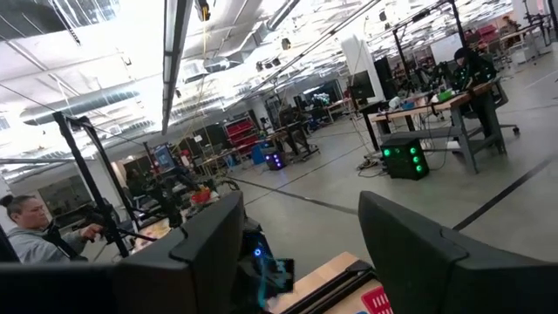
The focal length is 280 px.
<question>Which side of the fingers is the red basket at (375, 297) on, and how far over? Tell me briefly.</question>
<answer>Just about 150 millimeters to the right.</answer>
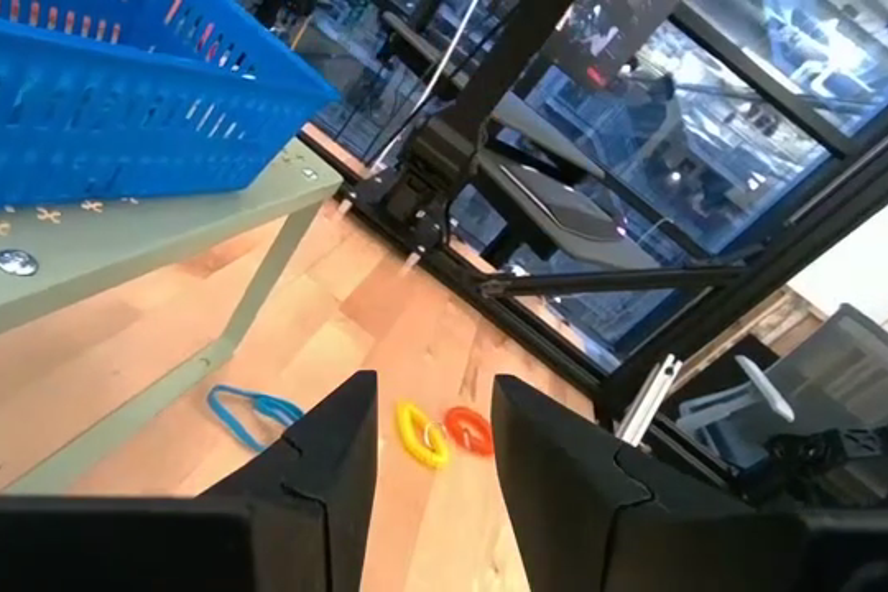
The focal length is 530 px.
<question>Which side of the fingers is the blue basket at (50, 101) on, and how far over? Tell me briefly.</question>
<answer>Just about 90 millimeters to the left.</answer>
